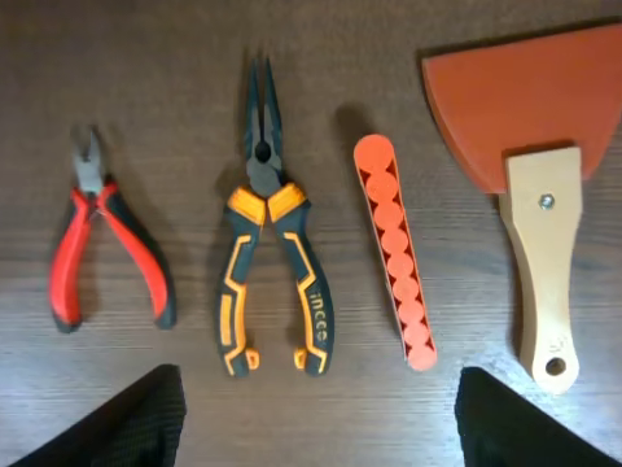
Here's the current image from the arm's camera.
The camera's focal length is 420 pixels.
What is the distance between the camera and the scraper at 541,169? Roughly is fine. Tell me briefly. Roughly 20 centimetres from the viewpoint.
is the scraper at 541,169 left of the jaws no
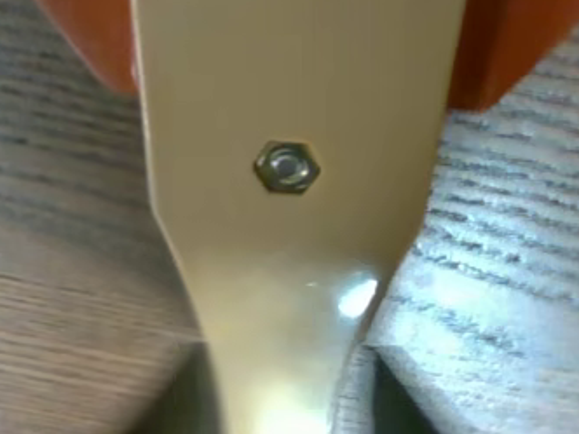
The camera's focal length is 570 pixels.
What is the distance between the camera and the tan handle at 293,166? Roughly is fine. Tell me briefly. Roughly 6 centimetres from the viewpoint.
